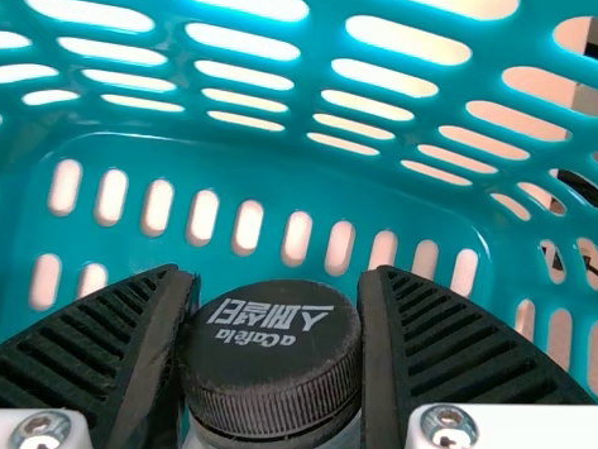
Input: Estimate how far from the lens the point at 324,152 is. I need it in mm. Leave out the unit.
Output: 183
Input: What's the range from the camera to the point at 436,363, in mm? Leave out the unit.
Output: 89
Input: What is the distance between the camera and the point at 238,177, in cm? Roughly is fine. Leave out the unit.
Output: 20
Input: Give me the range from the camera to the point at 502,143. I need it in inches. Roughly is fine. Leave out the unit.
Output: 5
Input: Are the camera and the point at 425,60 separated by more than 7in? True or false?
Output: False
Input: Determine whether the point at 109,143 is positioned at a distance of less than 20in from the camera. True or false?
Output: True
